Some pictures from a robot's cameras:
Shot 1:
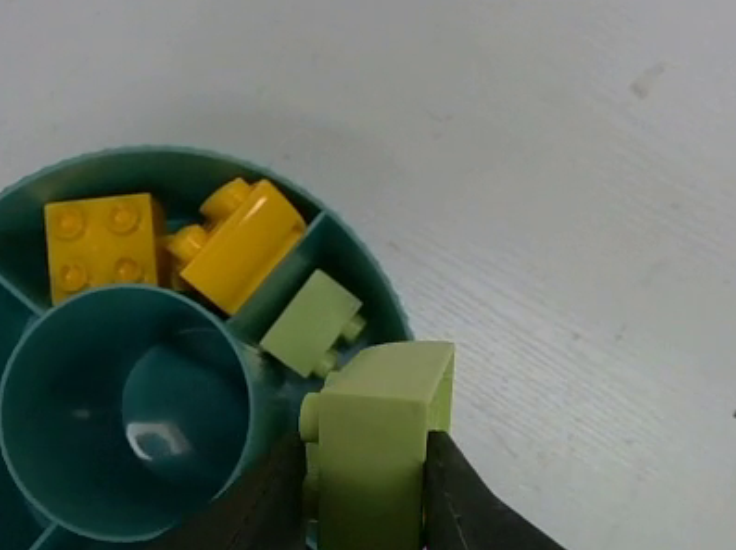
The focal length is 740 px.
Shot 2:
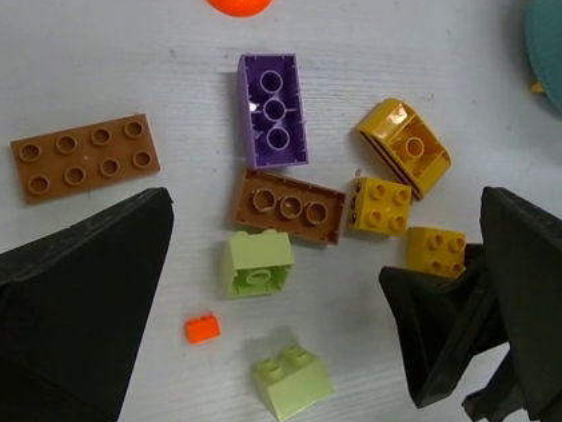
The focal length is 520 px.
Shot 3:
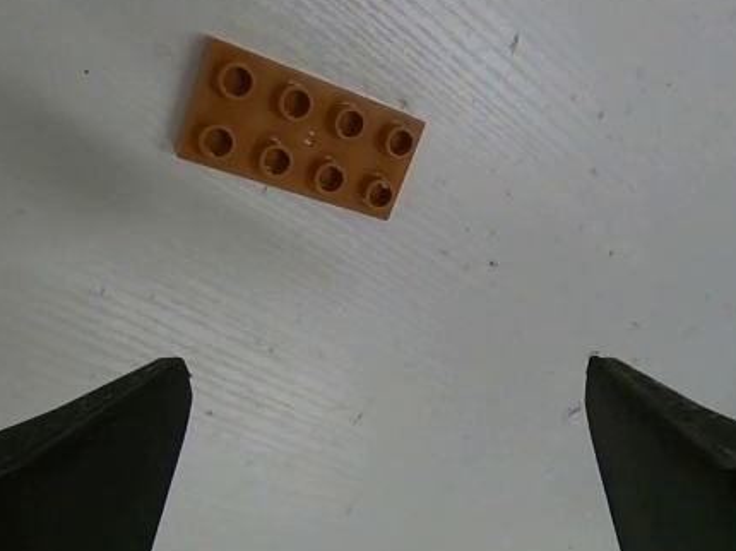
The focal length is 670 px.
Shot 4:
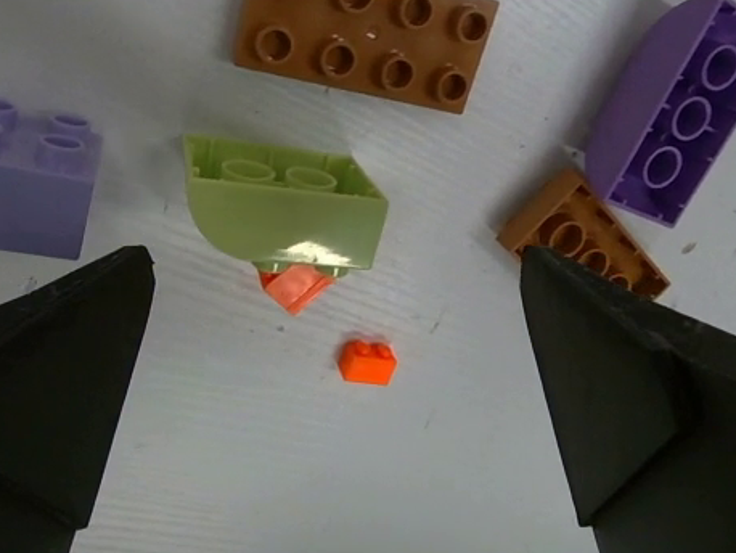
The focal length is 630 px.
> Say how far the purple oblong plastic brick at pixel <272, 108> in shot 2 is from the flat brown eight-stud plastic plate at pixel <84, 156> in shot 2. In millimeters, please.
Around 101mm, point to point.
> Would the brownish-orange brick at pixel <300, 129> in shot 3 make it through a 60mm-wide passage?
yep
